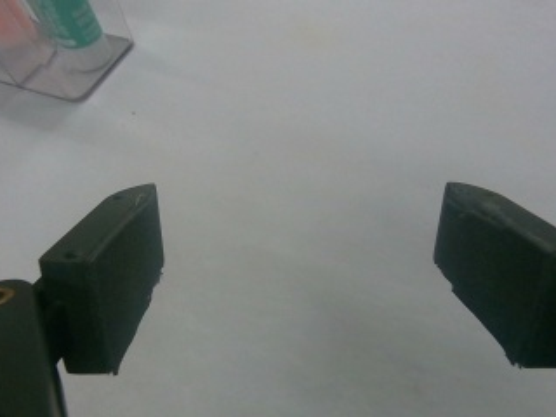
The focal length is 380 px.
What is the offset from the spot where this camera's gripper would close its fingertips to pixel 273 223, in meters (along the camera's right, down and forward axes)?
(-0.009, 0.000, 0.049)

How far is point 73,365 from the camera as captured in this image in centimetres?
7.0

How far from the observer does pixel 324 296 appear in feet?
0.472

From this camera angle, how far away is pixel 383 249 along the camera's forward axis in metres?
0.153

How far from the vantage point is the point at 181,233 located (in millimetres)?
160

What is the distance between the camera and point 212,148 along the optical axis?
0.185 meters

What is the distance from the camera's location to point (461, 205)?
3.52 inches

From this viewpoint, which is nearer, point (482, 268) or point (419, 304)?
point (482, 268)

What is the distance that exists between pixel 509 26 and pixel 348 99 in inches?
4.57

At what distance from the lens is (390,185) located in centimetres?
16.9

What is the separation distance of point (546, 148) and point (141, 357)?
197 millimetres

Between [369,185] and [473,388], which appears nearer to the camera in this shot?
[473,388]

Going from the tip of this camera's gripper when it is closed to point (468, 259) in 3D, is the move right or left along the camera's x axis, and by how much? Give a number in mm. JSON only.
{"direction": "right", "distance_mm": 37}

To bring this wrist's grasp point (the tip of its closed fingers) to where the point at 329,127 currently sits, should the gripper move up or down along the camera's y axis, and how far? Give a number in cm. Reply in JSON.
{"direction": "up", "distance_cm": 4.7}

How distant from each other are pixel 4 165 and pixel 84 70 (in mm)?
68

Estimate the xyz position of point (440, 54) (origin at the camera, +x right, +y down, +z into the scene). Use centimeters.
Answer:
(9.2, -8.7, 21.4)

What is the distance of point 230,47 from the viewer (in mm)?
226

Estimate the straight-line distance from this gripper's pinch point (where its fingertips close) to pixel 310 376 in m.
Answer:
0.054

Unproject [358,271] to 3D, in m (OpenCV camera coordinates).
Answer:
(0.032, 0.025, 0.148)

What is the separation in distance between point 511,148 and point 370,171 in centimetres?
6.8

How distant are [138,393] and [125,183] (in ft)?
0.302

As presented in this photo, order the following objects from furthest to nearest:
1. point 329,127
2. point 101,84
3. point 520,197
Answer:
point 101,84, point 329,127, point 520,197

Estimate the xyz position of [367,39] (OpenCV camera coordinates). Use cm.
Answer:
(5.3, -10.1, 22.4)

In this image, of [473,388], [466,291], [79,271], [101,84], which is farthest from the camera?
[101,84]

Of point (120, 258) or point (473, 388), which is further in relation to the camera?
point (473, 388)

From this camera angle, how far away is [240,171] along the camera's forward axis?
0.579ft

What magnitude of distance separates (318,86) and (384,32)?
0.062m
